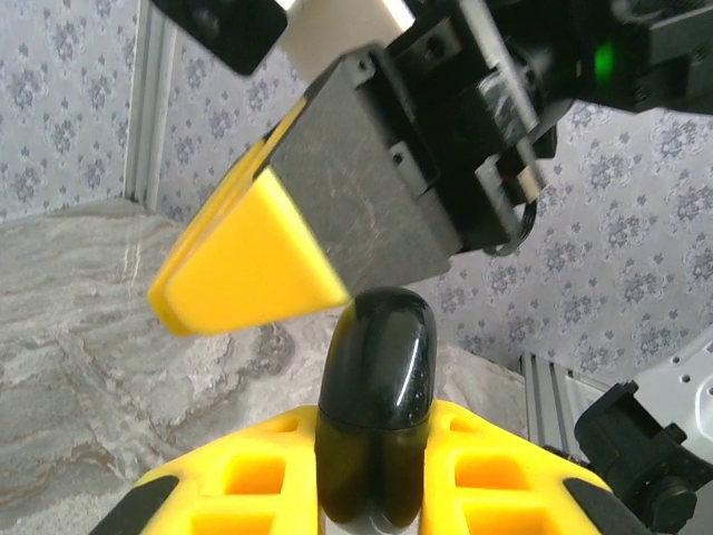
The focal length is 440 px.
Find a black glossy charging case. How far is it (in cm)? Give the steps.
Location: (377, 379)
Endpoints: (319, 401), (430, 414)
Size in pixels = √((430 - 319)² + (414 - 401)²) = 112 px
Physical size ≈ 1.8 cm
Distance = focal length · physical size / size in pixels = 440 · 1.8 / 112 = 7.1 cm
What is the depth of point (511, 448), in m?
0.068
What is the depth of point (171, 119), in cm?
75.4
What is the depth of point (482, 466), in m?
0.068
